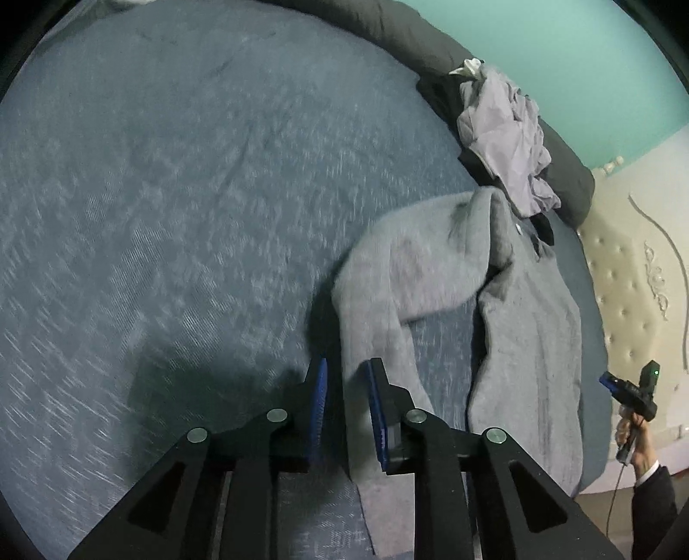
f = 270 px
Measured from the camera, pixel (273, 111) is 214 millimeters away.
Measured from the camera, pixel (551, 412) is 316 millimeters away.
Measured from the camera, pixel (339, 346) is 173 millimeters away.
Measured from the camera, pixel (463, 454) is 64 millimeters away.
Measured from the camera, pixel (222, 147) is 170 millimeters away.
